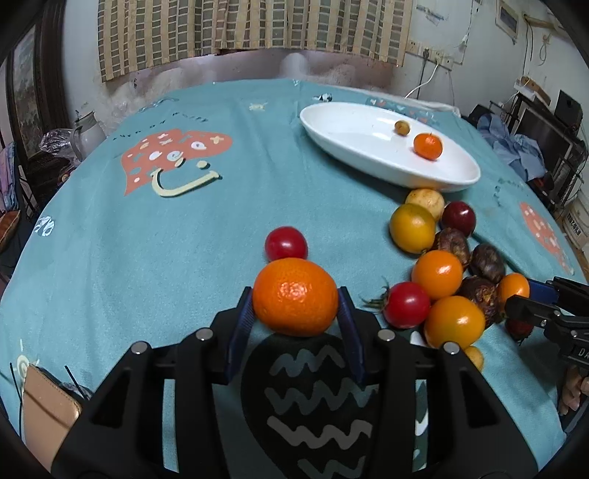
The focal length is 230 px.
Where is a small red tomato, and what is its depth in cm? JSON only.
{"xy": [285, 241], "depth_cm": 14.7}
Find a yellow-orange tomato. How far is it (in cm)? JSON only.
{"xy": [436, 272], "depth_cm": 12.7}
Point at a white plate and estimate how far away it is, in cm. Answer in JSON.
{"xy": [356, 133], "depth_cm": 31.1}
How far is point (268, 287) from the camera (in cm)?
10.4
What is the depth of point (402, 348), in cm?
6.9
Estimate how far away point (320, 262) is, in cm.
16.0
